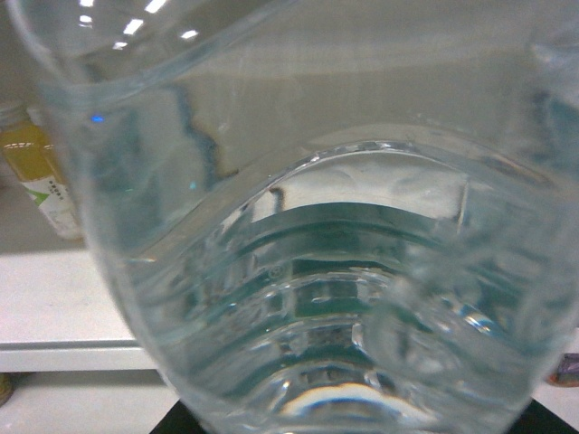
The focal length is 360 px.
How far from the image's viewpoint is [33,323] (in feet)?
1.277

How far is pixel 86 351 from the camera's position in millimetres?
359

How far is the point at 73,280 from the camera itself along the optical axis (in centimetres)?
43.8

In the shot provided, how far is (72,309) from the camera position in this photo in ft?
1.304

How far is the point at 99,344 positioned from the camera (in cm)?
36.1

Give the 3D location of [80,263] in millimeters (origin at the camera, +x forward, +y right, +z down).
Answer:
(463, -280, 47)

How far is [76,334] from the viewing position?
0.368 m

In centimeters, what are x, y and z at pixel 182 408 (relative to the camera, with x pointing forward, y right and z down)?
(7.8, -2.5, 4.0)

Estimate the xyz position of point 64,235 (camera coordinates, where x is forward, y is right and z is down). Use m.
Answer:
(0.490, -0.317, 0.011)

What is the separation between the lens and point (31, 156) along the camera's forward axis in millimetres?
426

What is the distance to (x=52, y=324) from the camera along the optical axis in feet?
1.260

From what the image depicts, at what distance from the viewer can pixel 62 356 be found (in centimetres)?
36.5
